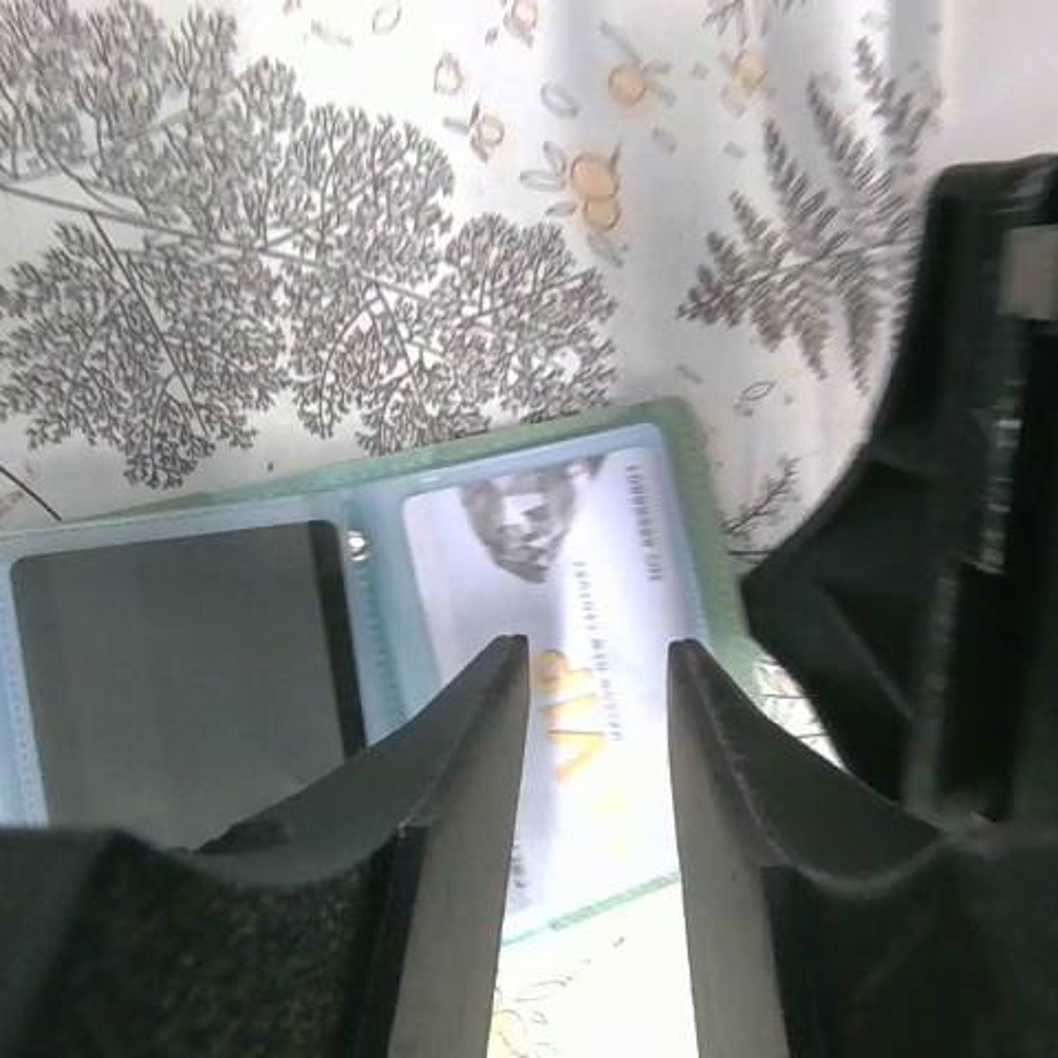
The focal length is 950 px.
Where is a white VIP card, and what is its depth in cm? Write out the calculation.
Pixel: (547, 549)
Edges: (530, 471), (625, 890)
Apparent size = √((625 − 530)² + (890 − 471)²) = 430 px
True size ≈ 9.2 cm
Distance = focal length × true size ÷ apparent size = 950 × 9.2 ÷ 430 = 20.3 cm
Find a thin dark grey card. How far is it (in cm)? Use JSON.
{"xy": [184, 633], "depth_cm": 17.5}
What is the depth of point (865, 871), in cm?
6.5
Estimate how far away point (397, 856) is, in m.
0.071
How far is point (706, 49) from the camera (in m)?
0.219
